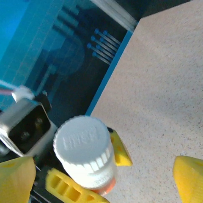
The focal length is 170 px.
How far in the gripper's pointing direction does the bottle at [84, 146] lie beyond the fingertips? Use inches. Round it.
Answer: 1 inch
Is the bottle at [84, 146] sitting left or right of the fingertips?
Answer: Left
